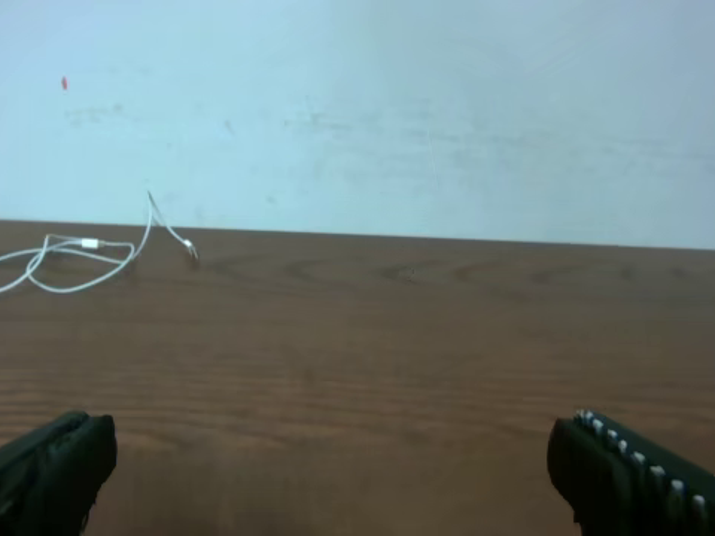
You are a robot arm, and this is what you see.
What distance is the spot at pixel (x=501, y=161) from the camera at? (in centimetres) Roughly is fine.

64

how far between the spot at pixel (x=501, y=161) and the spot at pixel (x=481, y=233)
(in centimetres) Roughly is fine.

10

In the actual world, the spot at pixel (x=472, y=508) is how far from the spot at pixel (x=501, y=386)? (in centimetres) Roughly is fine.

13

